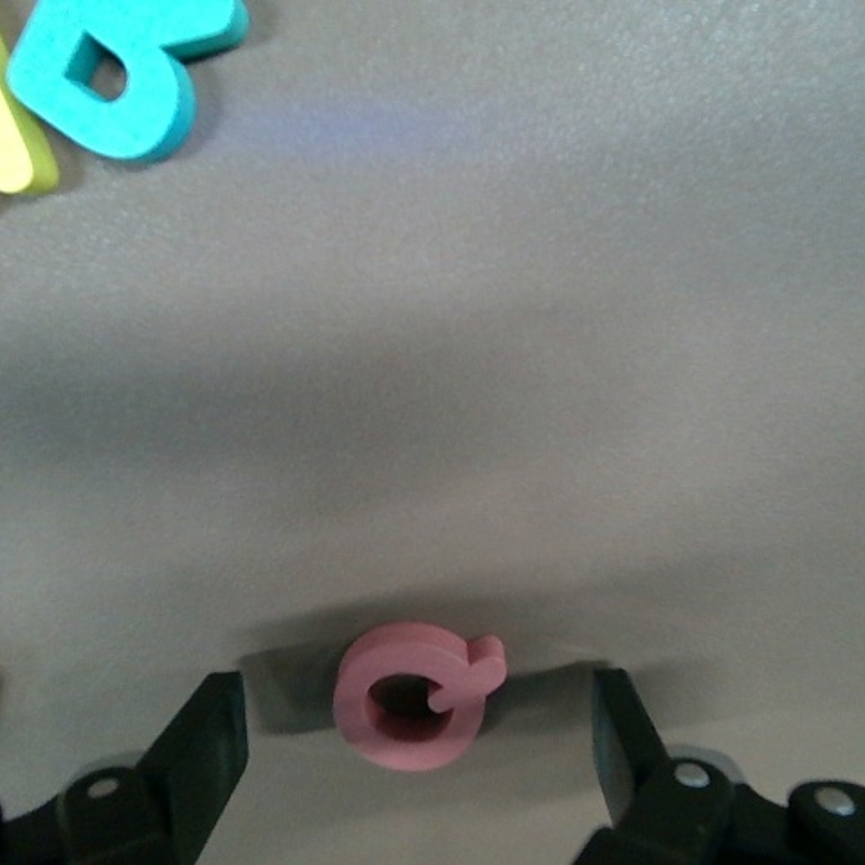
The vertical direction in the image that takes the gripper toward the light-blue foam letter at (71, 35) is up.
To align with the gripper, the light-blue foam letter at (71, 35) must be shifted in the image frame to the right.
